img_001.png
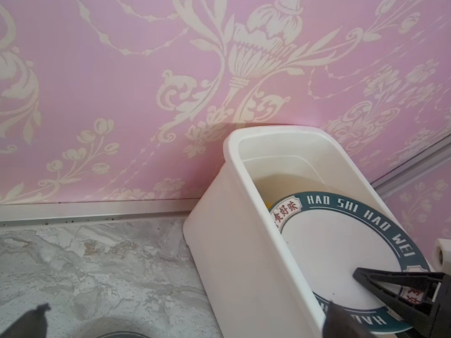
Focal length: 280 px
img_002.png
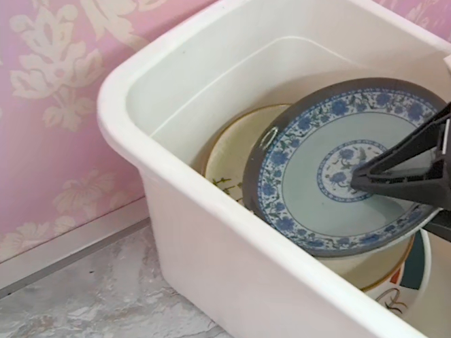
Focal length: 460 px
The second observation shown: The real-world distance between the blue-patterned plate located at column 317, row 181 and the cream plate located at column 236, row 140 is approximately 3.8 inches.
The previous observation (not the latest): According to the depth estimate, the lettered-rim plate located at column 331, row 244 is 15.1 inches from the camera.
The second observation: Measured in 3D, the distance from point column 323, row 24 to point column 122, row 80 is 7.5 inches.
